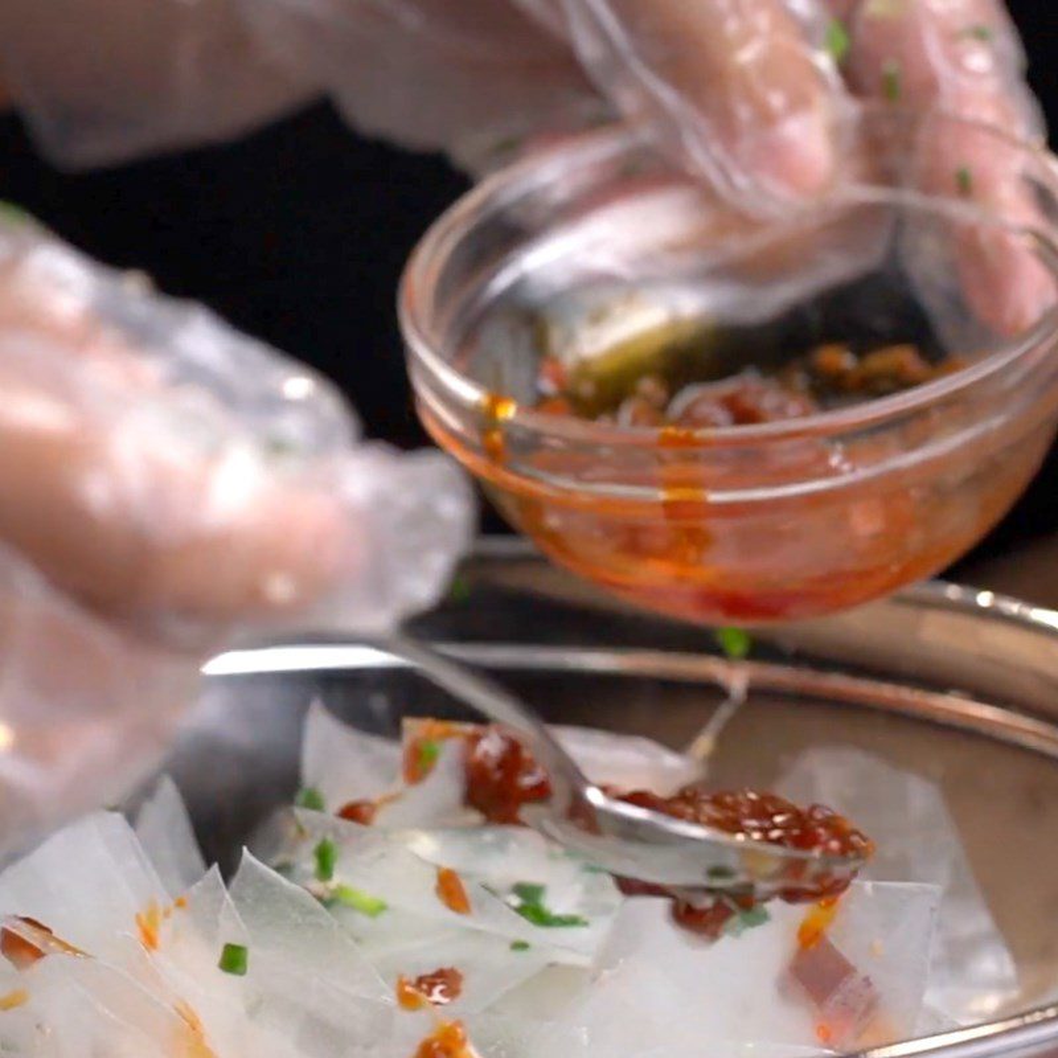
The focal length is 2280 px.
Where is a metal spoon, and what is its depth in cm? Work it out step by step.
Pixel: (574, 795)
Edge pixels: (236, 652), (807, 890)
Apparent size = sqrt((807 - 236)**2 + (890 - 652)**2) = 619 px
True size ~ 10.5 cm
Distance from the camera = focal length * true size / apparent size = 2280 * 10.5 / 619 = 38.7 cm
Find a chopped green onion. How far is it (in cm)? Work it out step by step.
Pixel: (538, 909)
Edge pixels: (511, 889), (586, 925)
Apparent size = sqrt((586 - 511)**2 + (925 - 889)**2) = 83 px
True size ~ 1.4 cm
Distance from the camera = focal length * true size / apparent size = 2280 * 1.4 / 83 = 38.5 cm
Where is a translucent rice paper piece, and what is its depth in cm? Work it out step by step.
Pixel: (765, 966)
Edge pixels: (561, 1016), (929, 955)
Apparent size = sqrt((929 - 561)**2 + (1016 - 955)**2) = 373 px
True size ~ 5.7 cm
Distance from the camera = focal length * true size / apparent size = 2280 * 5.7 / 373 = 34.8 cm
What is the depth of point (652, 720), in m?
0.418
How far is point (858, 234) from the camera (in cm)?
42.6
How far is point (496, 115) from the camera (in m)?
0.478
